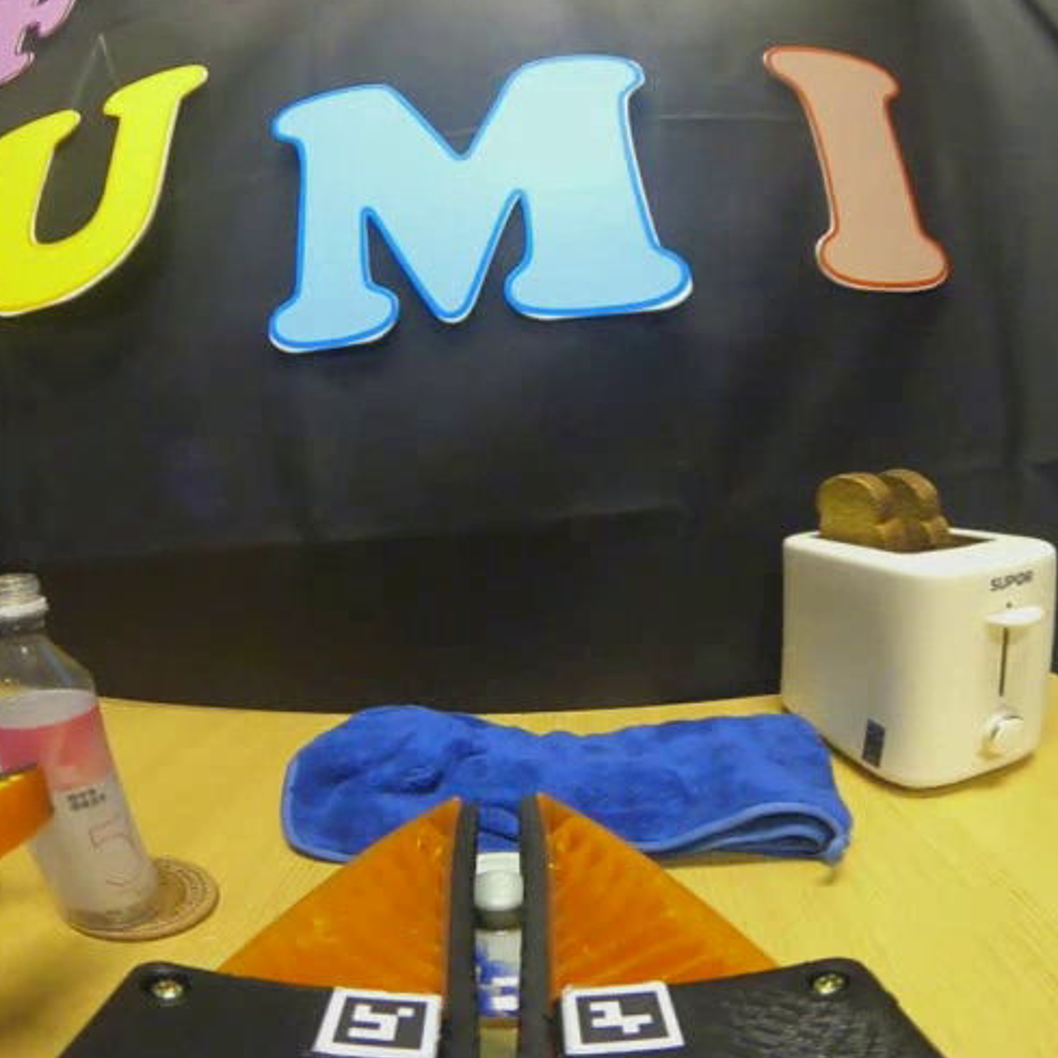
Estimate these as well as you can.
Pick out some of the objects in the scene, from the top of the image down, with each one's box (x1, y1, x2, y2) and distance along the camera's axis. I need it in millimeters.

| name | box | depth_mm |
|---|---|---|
| blue letter M | [270, 54, 692, 353] | 572 |
| white toaster | [781, 528, 1056, 788] | 336 |
| blue towel | [281, 705, 850, 861] | 341 |
| round cork coaster | [74, 857, 219, 941] | 294 |

